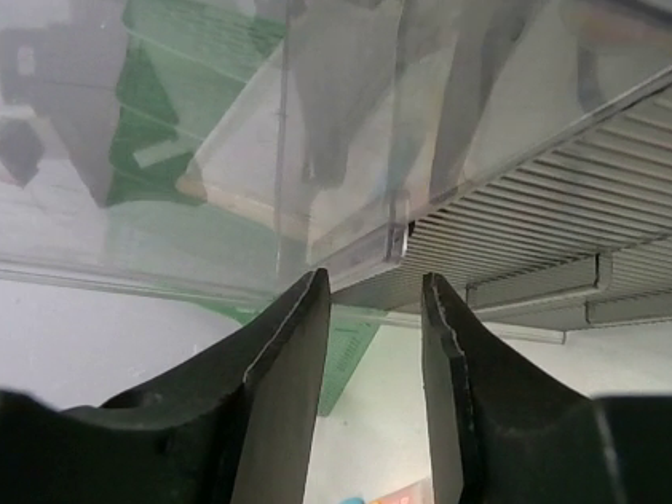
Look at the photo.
Estimate the distance from the camera to the point at 575,351.
Answer:
~316 millimetres.
depth from camera for the point at 292,445
Answer:
~114 millimetres.
In the actual world, the point at 664,70 is how far from the point at 575,351?
Answer:
~270 millimetres.
Camera distance of the point at 272,346?
Answer:
~101 millimetres.
I want the one farther from the camera, the point at 624,206 or the point at 664,70.
Answer:
The point at 624,206.
So how far away from us is the point at 492,340 in this picture?
Answer:
~101 millimetres.
Checking: how far is the point at 425,442 from my camera right now?
Answer:
~469 millimetres.
